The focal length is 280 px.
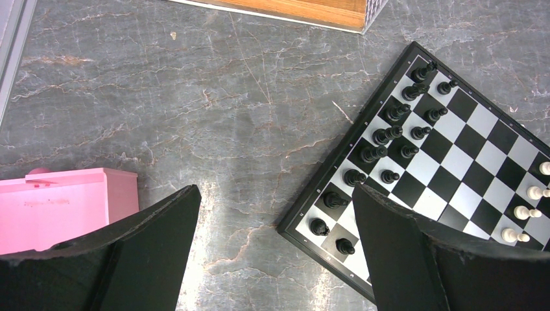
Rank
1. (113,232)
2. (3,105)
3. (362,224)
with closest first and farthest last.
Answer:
(113,232) → (362,224) → (3,105)

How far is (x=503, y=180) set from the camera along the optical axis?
332mm

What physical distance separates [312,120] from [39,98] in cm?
30.1

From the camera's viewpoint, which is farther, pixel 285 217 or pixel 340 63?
pixel 340 63

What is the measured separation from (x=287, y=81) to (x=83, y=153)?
239mm

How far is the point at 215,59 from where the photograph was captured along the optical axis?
1.069 ft

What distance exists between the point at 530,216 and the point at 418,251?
1.173ft

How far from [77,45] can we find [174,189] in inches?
7.74

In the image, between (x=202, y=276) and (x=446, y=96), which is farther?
(x=446, y=96)

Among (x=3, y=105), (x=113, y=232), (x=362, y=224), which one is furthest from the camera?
(x=3, y=105)

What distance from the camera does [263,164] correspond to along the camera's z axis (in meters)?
0.32

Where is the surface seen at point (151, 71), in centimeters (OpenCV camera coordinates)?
(-14.5, -9.6, 31.6)

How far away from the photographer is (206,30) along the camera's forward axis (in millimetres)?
329

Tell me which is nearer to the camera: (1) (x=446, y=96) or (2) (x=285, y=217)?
(2) (x=285, y=217)

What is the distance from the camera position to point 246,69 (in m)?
0.33

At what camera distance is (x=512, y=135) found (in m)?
0.34

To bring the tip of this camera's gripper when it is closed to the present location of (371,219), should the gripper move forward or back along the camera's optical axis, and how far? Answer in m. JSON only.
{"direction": "back", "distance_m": 0.026}

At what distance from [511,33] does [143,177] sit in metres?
0.50

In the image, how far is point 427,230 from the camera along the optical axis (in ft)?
0.28

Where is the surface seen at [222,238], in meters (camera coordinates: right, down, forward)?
(-0.062, 0.090, 0.305)

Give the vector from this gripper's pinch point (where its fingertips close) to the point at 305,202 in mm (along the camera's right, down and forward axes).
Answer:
(30, 32, 155)

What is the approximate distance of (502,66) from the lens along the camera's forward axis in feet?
1.20

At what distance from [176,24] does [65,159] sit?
193 millimetres

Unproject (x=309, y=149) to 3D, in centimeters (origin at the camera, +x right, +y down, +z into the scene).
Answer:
(3.4, -0.7, 32.6)

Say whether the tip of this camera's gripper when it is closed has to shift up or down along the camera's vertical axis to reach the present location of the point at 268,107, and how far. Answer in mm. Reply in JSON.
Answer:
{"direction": "up", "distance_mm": 76}

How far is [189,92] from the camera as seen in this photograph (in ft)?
1.04

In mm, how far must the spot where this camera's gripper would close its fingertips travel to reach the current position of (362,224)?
47
